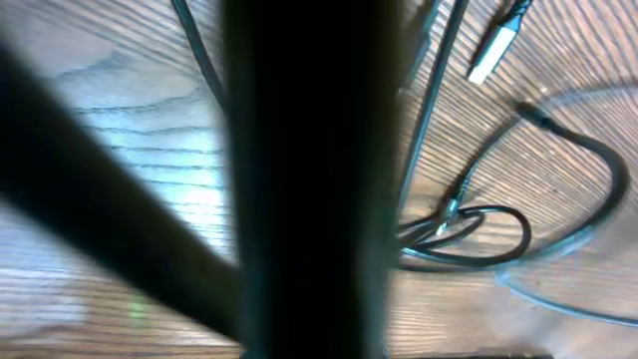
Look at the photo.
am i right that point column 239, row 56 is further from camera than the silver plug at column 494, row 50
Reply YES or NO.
NO
